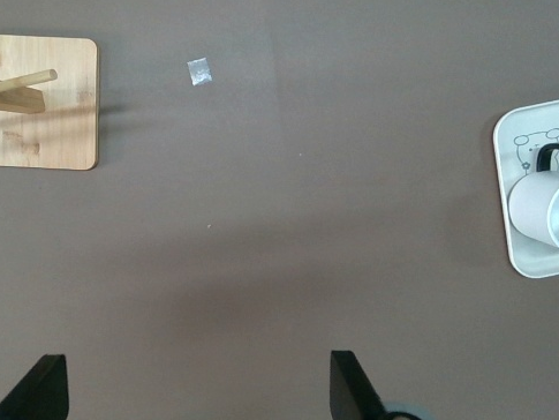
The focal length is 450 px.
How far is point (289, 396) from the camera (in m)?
0.593
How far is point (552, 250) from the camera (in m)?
0.566
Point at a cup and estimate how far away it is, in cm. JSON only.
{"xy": [546, 220], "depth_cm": 49.1}
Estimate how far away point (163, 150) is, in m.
0.559
